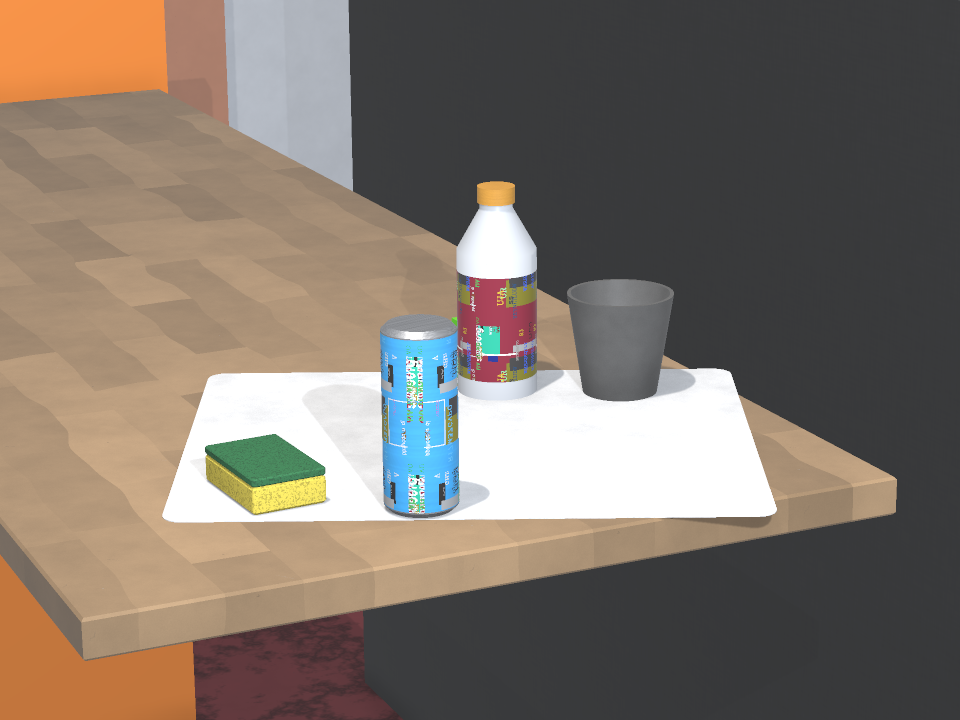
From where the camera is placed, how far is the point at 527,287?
199.3 cm

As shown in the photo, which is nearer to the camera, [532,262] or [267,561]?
[267,561]

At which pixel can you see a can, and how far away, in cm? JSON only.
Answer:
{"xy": [420, 415], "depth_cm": 172.7}

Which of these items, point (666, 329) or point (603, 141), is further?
point (603, 141)

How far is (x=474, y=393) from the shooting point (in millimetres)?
2013

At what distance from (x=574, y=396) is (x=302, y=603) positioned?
0.435 metres

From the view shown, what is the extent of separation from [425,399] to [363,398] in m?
0.299

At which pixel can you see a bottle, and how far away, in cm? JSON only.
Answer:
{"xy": [496, 300], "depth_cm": 198.5}

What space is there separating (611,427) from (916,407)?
0.457m

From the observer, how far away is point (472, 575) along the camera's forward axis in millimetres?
1698

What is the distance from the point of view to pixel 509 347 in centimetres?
199.7

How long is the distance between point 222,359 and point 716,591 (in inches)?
30.17

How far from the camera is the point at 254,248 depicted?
2492 mm

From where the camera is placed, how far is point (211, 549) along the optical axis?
5.578 feet

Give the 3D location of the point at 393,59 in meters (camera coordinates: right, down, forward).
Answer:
(-0.113, -0.392, 3.301)

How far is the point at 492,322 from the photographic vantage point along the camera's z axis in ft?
6.530

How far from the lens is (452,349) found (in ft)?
5.669

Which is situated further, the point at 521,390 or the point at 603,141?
the point at 603,141

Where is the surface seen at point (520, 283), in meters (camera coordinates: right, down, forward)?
(0.032, -0.060, 1.987)
